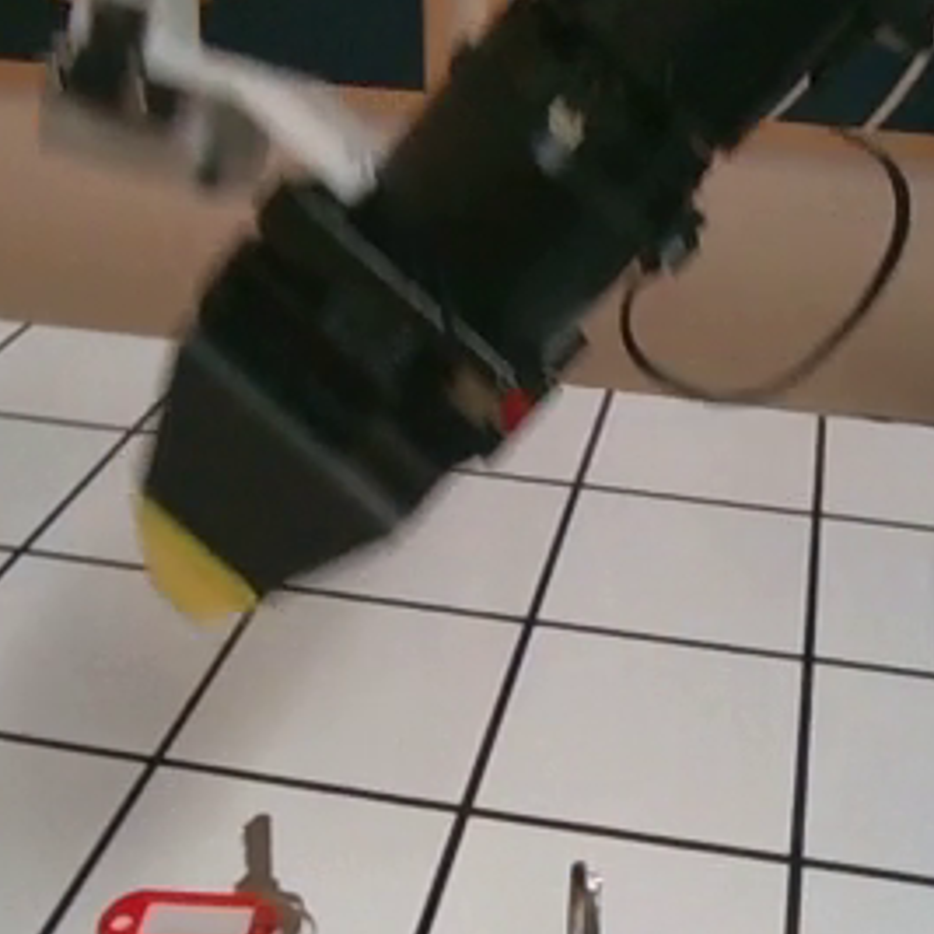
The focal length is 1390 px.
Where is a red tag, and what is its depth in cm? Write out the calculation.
Pixel: (155, 921)
Edge pixels: (103, 922), (278, 929)
Apparent size = sqrt((278 - 103)^2 + (929 - 922)^2) = 175 px
True size: about 4.9 cm
Distance = focal length * true size / apparent size = 1390 * 4.9 / 175 = 38.9 cm
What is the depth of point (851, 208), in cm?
67.4
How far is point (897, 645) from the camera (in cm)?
49.6
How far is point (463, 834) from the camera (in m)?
0.411
